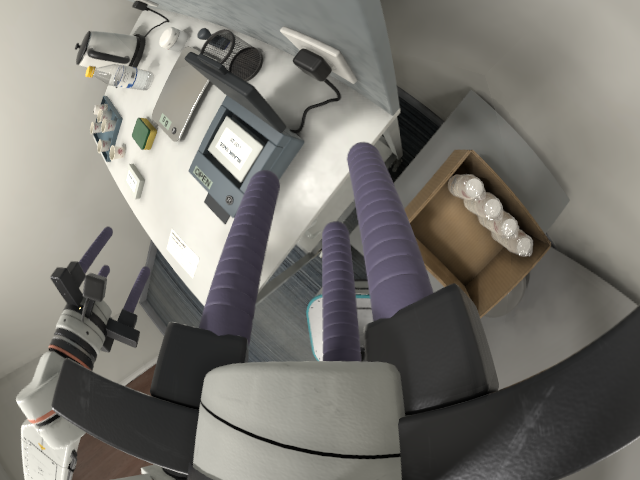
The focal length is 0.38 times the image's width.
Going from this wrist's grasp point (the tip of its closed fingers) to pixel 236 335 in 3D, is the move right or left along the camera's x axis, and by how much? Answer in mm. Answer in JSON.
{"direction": "left", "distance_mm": 24}

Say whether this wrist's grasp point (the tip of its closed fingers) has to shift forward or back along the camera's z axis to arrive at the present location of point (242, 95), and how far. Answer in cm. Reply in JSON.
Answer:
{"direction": "forward", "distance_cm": 6.9}

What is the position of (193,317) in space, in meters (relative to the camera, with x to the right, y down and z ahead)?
(-1.192, 0.730, 2.005)

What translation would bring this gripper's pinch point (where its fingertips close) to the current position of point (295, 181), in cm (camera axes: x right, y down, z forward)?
(-4.4, -7.3, 28.3)

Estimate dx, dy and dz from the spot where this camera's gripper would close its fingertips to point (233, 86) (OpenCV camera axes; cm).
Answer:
(-8.9, -12.7, 6.7)

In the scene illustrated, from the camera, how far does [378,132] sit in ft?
1.16

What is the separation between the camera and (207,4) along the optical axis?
8.60 inches

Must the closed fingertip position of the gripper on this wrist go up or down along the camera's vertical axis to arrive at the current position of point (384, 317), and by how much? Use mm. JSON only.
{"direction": "down", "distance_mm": 48}

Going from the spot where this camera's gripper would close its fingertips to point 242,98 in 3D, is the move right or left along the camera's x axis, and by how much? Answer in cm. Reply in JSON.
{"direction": "left", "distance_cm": 8.7}

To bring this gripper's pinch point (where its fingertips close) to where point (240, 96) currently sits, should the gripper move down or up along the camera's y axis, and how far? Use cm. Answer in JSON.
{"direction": "up", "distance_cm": 12.6}

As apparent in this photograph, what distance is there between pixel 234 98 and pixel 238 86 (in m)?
0.10

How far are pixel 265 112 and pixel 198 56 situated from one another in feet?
0.36

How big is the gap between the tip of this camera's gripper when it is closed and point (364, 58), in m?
0.14

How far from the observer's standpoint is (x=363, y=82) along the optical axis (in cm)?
25.8

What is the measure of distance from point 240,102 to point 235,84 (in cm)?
9.2

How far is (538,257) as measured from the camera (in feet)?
1.19

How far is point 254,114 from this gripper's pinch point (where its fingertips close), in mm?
252

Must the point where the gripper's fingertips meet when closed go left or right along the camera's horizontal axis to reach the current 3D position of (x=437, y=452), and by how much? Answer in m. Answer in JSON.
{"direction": "right", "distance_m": 0.018}

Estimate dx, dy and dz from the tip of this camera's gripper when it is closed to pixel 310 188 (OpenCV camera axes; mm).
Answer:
(-17, -58, 276)

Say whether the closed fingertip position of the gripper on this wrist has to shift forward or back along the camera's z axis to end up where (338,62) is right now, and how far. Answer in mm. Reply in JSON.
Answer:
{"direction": "forward", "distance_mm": 68}
